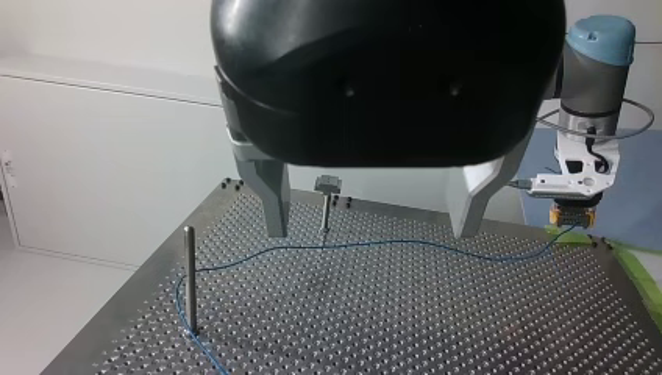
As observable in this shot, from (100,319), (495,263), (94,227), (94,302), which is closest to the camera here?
(100,319)

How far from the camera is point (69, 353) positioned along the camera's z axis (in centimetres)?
56.1

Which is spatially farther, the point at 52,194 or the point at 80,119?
the point at 52,194

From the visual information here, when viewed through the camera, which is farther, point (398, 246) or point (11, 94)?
point (11, 94)

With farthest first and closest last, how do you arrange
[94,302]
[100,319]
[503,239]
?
[94,302]
[503,239]
[100,319]

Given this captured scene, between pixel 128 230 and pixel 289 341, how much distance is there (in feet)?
4.22

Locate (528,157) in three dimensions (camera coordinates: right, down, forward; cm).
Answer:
(53.0, -12.5, 131.3)

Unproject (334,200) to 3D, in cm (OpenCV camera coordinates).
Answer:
(-0.3, -0.3, 100.9)

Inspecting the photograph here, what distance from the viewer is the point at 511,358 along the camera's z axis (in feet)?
2.09

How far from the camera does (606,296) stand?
798 mm

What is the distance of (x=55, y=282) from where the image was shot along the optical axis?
1688 mm

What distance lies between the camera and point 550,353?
2.142 feet

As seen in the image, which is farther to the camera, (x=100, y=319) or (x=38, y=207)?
(x=38, y=207)

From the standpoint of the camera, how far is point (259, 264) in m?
0.77

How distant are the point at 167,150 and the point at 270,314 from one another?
1.04m

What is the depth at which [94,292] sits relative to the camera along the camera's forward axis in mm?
1663

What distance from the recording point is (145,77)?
158.7 cm

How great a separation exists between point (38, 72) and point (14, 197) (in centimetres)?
49.5

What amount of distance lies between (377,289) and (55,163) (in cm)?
138.2

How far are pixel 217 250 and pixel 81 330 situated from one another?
0.24 m

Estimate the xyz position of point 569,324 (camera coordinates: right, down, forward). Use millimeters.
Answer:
(350, 183, 717)

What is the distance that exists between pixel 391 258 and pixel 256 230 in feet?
0.81

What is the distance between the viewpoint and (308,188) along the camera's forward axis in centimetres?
150.9
